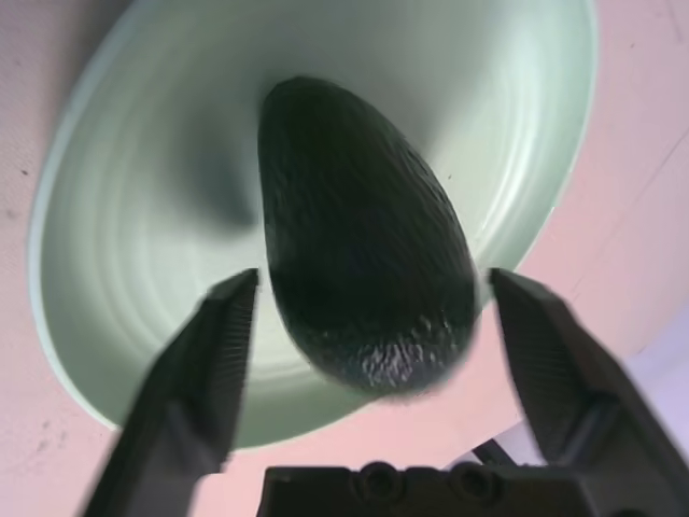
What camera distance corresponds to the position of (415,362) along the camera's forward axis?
0.350ft

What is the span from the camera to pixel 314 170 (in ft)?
0.345

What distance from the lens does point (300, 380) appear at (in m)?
0.182

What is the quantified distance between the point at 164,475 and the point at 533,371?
0.082m

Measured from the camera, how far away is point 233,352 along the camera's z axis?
0.320 feet

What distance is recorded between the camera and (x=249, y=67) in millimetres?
106

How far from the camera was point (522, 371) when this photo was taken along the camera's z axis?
10.6 cm

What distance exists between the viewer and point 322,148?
105mm

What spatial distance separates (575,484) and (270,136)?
9.7 cm

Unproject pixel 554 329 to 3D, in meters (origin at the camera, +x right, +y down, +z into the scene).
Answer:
(0.048, 0.016, 0.093)

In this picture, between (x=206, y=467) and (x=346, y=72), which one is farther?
(x=346, y=72)

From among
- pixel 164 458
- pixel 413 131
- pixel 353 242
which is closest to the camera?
pixel 164 458

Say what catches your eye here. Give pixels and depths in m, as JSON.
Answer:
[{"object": "dark green avocado", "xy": [356, 270], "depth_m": 0.102}]

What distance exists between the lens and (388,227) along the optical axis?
10.3 cm

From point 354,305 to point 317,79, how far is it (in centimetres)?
6.2

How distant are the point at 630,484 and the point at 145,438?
0.083 metres

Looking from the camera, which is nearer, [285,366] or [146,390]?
[146,390]

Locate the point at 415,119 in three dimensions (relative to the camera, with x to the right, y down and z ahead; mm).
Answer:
(26, -47, 143)
